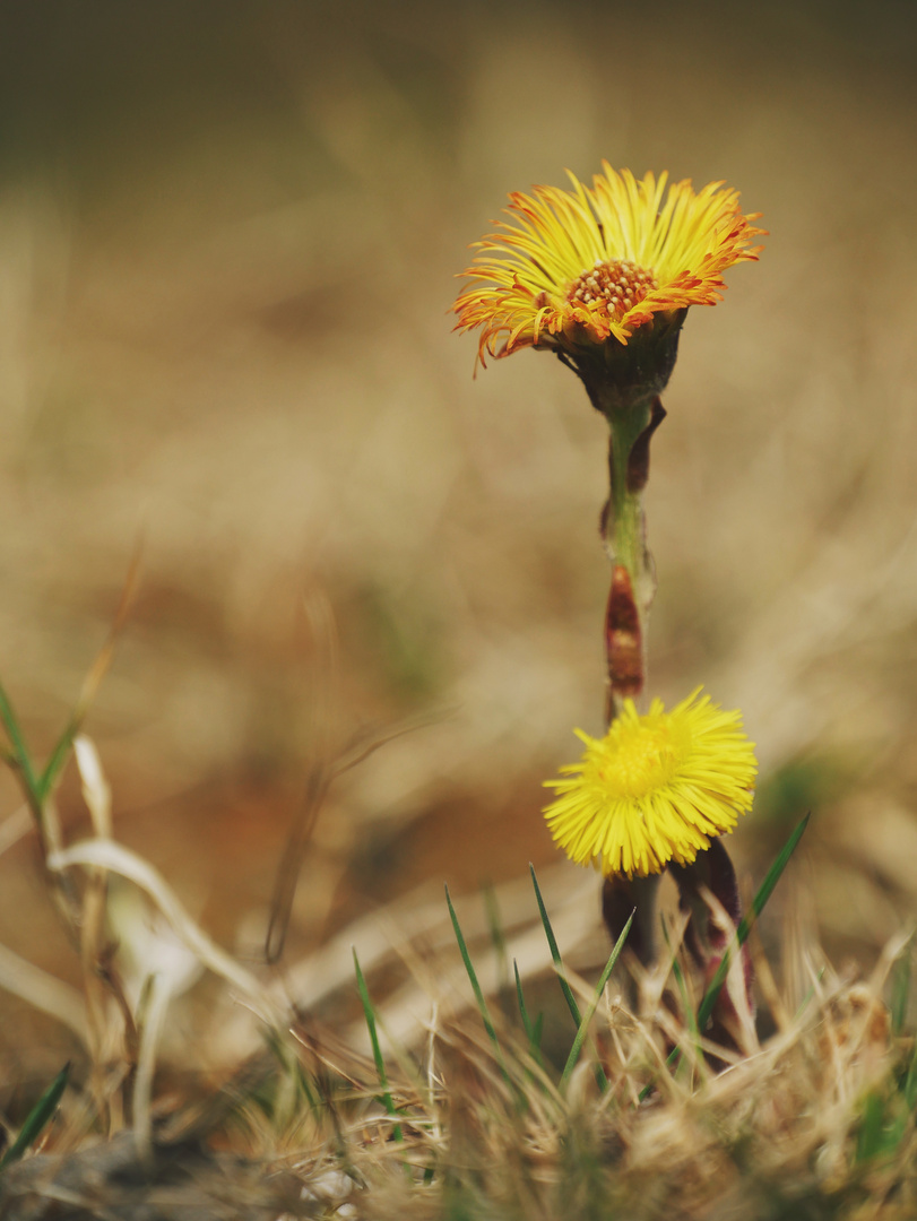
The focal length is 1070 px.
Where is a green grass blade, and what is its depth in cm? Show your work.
Pixel: (561, 970)
Edges: (529, 867), (602, 1092)
Size in the image = sqrt((602 - 529)**2 + (1092 - 867)**2) = 237 px
Physical size ~ 1.9 cm
Depth = focal length * physical size / size in the image = 1070 * 1.9 / 237 = 8.6 cm
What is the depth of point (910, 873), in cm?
14.0
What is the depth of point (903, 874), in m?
0.140
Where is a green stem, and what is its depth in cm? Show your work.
Pixel: (629, 550)
Edges: (610, 722), (637, 398)
Size in the image = sqrt((637 - 610)**2 + (722 - 398)**2) = 325 px
Physical size ~ 2.7 cm
Depth = focal length * physical size / size in the image = 1070 * 2.7 / 325 = 8.9 cm
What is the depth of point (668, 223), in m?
0.097
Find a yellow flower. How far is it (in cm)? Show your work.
Pixel: (602, 261)
Edges: (453, 308), (759, 213)
Size in the image = sqrt((759 - 453)**2 + (308 - 213)**2) = 320 px
Physical size ~ 2.7 cm
Depth = focal length * physical size / size in the image = 1070 * 2.7 / 320 = 9.0 cm
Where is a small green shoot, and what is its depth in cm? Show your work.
Pixel: (740, 941)
Edges: (640, 1101), (809, 813)
Size in the image = sqrt((809 - 640)**2 + (1101 - 813)**2) = 334 px
Physical size ~ 2.7 cm
Depth = focal length * physical size / size in the image = 1070 * 2.7 / 334 = 8.6 cm
